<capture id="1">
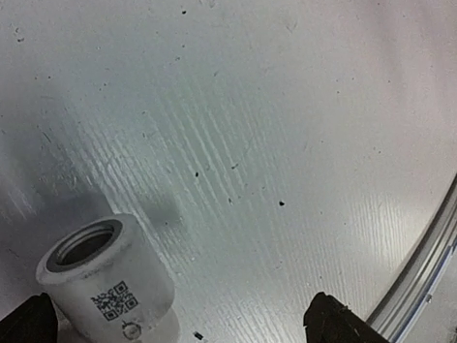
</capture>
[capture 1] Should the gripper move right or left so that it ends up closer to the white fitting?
left
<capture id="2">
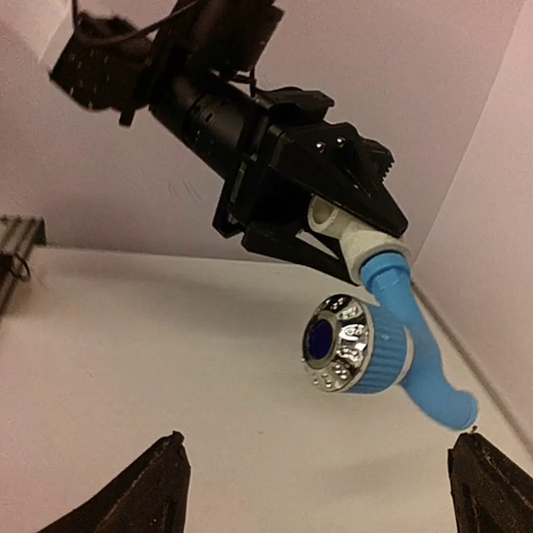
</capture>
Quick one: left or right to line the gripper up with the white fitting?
right
